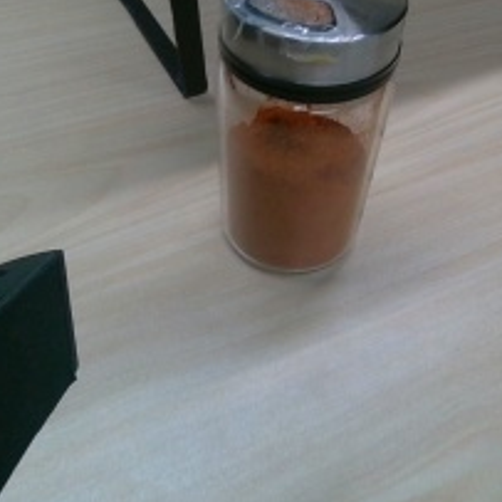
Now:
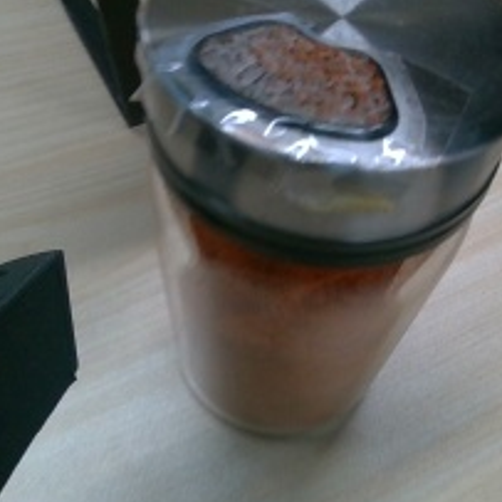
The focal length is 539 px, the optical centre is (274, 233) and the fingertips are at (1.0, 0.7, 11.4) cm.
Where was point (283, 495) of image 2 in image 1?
[290, 309]
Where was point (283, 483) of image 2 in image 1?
[290, 302]
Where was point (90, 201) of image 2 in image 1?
[160, 143]
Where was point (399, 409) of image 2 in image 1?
[375, 262]
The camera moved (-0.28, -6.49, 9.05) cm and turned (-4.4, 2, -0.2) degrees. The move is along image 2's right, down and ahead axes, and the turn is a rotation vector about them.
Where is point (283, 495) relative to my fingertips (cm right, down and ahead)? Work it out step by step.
Same point in image 1: (290, 309)
Lens distortion: small
With the camera's turn undone = (290, 309) rotated by (4.4, -2, 0.2) degrees = (271, 267)
Shift in y = 267 - 495 = -228 px
Pixels from centre = 267 - 233 = 34 px
Depth = (focal length * move down - pixels from centre * move ahead) / shift = (539 * (-6.49) - 34 * 9.05) / (-228) = (-3498.11 - 307.7) / (-228) = -3805.81 / (-228) = 16.7 cm
Right of the camera = (x - centre x) * depth / focal length = (283 - 274) * 16.7 / 539 = 0.3 cm
Down from the camera = (y - centre y) * depth / focal length = (495 - 233) * 16.7 / 539 = 8.1 cm
From the fingertips = (right, down, depth) - fingertips = (0.3, 8.1, 16.7) - (1.0, 0.7, 11.4) = (-0.7, 7.4, 5.3) cm
If I closed now, would that point be between the fingertips? no
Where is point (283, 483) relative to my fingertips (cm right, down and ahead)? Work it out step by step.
Same point in image 1: (290, 302)
Lens distortion: small
With the camera's turn undone = (290, 302) rotated by (4.4, -2, 0.2) degrees = (271, 260)
Shift in y = 260 - 483 = -223 px
Pixels from centre = 260 - 233 = 27 px
Depth = (focal length * move down - pixels from centre * move ahead) / shift = (539 * (-6.49) - 27 * 9.05) / (-223) = (-3498.11 - 244.35) / (-223) = -3742.46 / (-223) = 16.8 cm
Right of the camera = (x - centre x) * depth / focal length = (283 - 274) * 16.8 / 539 = 0.3 cm
Down from the camera = (y - centre y) * depth / focal length = (483 - 233) * 16.8 / 539 = 7.8 cm
From the fingertips = (right, down, depth) - fingertips = (0.3, 7.8, 16.8) - (1.0, 0.7, 11.4) = (-0.7, 7.1, 5.4) cm
If I closed now, would that point be between the fingertips? no
